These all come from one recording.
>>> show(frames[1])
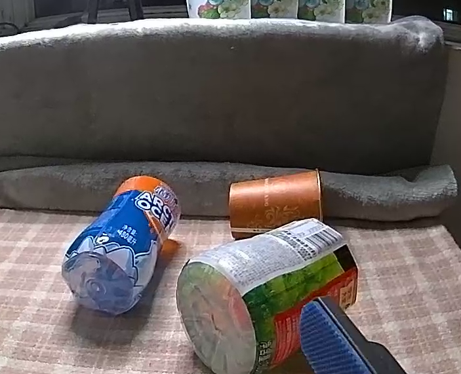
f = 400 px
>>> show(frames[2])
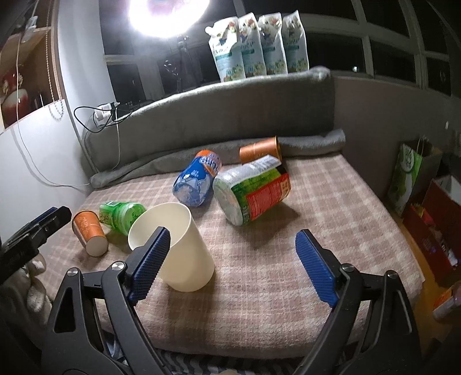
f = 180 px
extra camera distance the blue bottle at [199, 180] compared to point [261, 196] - 8.0 cm
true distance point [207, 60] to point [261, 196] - 117.3 cm
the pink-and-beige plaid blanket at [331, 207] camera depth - 25.7 cm
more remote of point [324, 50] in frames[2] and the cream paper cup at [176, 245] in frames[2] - Point [324, 50] in frames[2]
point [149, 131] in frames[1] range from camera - 44.0 cm
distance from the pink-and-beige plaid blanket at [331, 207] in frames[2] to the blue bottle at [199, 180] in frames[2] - 23.5 cm
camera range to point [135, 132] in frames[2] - 47.4 cm
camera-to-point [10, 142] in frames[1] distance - 44.0 cm
